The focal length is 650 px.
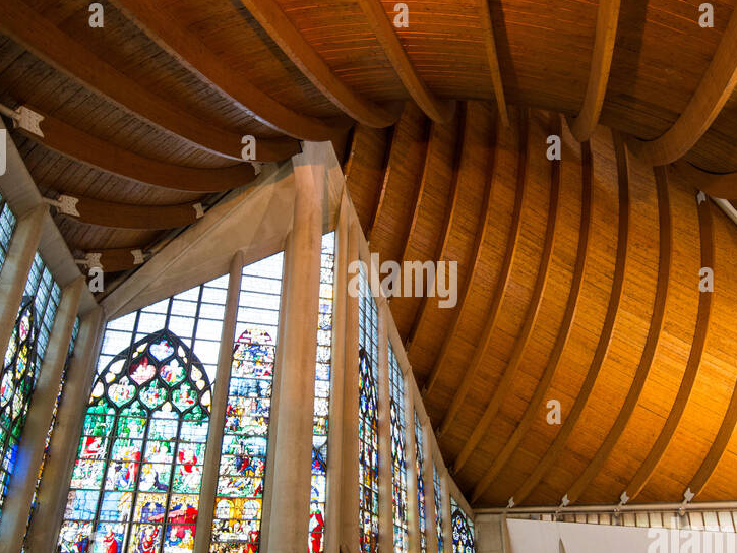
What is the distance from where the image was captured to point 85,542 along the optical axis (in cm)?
1157

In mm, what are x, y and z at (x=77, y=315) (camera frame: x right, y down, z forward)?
(-5875, 835, 13564)

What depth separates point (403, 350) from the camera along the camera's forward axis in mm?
19989

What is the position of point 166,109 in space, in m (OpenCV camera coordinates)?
(-3.03, -2.49, 10.26)

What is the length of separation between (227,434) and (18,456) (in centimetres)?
357

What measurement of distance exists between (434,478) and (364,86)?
13966 mm

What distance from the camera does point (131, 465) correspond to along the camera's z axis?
12.4 meters

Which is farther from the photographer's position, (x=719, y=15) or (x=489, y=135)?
(x=489, y=135)

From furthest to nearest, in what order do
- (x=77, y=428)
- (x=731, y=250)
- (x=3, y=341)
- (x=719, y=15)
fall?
(x=731, y=250) → (x=77, y=428) → (x=3, y=341) → (x=719, y=15)

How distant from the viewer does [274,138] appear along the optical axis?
13.2 m

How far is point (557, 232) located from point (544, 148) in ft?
7.78

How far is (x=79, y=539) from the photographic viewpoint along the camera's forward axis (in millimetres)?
11585

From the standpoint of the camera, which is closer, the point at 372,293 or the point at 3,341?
the point at 3,341

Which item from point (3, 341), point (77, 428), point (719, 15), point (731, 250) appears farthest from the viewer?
point (731, 250)

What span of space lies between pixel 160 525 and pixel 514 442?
42.1 ft

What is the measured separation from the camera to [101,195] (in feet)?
39.5

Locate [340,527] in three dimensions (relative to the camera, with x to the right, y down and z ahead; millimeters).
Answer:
(-530, 4814, 12190)

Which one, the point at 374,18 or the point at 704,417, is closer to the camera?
the point at 374,18

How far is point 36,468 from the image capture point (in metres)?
11.4

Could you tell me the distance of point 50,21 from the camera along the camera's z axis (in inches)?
341

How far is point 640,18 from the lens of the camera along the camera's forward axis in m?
9.06

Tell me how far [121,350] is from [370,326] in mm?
6326

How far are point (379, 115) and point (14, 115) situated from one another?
21.2ft
